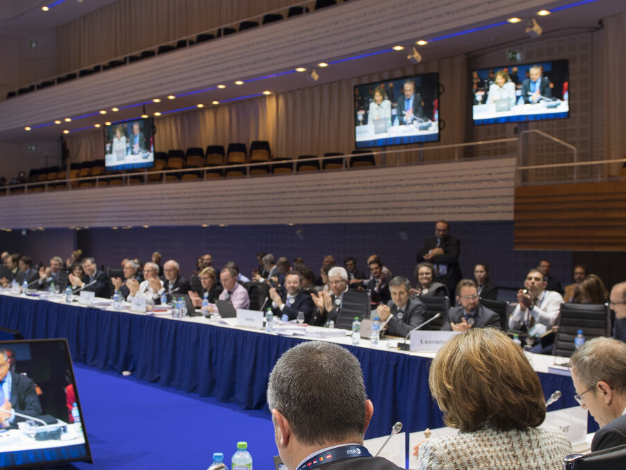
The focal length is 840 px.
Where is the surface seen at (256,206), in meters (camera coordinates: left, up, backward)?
(0.94, 0.47, -13.86)

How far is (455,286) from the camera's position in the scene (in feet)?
34.2

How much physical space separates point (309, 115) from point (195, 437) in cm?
1037

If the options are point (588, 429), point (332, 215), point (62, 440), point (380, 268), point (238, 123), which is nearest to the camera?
point (588, 429)

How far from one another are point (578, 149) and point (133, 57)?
9654 millimetres

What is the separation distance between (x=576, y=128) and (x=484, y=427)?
1034 cm

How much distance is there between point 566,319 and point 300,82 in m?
9.81

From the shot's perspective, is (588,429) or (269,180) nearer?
(588,429)

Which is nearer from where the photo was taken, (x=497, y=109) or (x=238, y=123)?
(x=497, y=109)

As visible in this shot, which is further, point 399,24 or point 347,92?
point 347,92

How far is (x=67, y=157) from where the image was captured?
22.4 meters

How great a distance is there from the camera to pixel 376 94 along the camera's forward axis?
1318 centimetres

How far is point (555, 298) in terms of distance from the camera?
280 inches

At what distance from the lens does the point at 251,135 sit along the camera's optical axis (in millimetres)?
16781

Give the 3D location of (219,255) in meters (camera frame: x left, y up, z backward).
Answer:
(1.83, -0.41, -16.49)

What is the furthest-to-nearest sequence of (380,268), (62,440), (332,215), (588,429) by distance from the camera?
(332,215), (380,268), (62,440), (588,429)

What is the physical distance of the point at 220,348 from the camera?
22.4 feet

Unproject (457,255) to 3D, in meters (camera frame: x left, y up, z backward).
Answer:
(-1.79, -0.25, -10.53)

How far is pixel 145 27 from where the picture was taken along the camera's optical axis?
1893 cm

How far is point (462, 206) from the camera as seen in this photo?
11.0m

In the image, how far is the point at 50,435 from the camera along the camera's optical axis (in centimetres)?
447

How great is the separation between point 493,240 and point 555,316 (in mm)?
5133

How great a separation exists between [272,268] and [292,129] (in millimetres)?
5540
